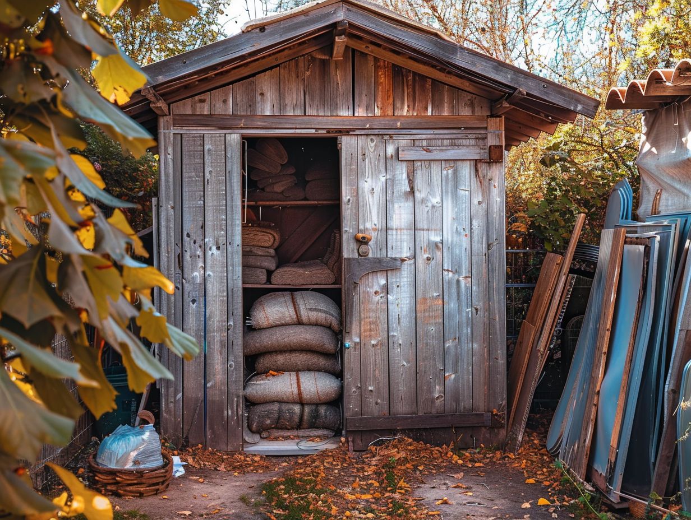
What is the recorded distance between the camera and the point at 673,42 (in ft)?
24.8

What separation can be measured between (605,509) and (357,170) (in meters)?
3.00

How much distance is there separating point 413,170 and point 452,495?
8.21 ft

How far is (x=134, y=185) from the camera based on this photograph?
747cm

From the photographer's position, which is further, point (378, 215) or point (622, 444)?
point (378, 215)

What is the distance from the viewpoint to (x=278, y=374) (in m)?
5.55

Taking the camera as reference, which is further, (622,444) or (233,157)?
(233,157)

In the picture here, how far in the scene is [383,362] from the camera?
518 cm

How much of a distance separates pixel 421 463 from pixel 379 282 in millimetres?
1455

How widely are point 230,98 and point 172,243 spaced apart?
1244 millimetres

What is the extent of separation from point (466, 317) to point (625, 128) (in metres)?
4.71

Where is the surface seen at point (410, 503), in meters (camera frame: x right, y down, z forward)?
(0.42, 1.58, 4.07)

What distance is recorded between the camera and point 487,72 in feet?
15.7

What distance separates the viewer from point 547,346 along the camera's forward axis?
5090 mm

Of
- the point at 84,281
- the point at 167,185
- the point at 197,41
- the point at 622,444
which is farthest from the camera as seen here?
the point at 197,41

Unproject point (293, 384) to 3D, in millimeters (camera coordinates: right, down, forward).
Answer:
(-454, 1080, 5441)

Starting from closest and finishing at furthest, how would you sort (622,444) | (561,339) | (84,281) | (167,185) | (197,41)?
(84,281) < (622,444) < (167,185) < (561,339) < (197,41)

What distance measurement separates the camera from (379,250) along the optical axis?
5160 mm

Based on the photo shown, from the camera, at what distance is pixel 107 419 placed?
17.3 feet

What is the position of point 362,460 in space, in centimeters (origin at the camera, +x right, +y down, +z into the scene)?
(13, 159, 498)

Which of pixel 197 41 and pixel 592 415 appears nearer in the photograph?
pixel 592 415

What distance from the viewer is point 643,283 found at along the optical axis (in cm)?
415

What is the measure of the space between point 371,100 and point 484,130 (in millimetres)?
975
